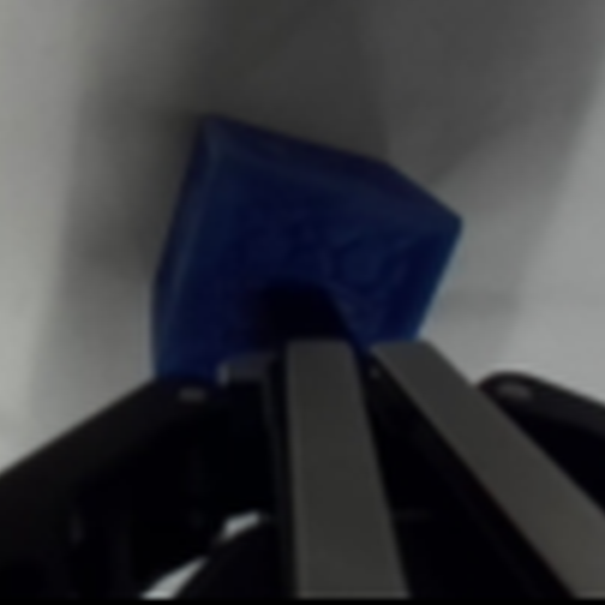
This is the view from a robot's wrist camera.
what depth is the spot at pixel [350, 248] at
about 15.3 cm
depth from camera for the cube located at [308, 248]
about 15.1 cm
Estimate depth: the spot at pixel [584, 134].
about 20.9 cm
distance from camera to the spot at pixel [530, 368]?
about 23.3 cm
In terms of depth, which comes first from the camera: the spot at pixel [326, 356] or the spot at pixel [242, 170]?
the spot at pixel [326, 356]
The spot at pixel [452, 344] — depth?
about 22.6 cm
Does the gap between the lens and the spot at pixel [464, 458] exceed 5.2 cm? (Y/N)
Y
